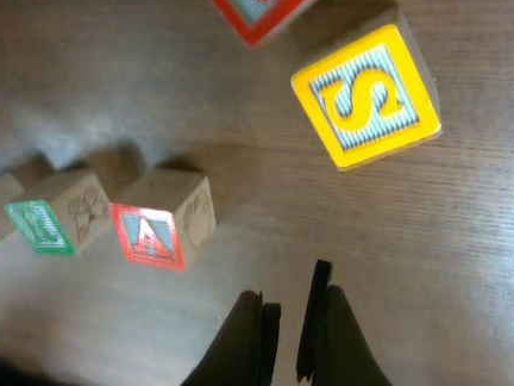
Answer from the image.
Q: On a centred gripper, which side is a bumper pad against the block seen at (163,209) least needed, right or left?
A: right
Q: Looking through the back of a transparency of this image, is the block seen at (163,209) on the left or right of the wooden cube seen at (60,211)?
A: left
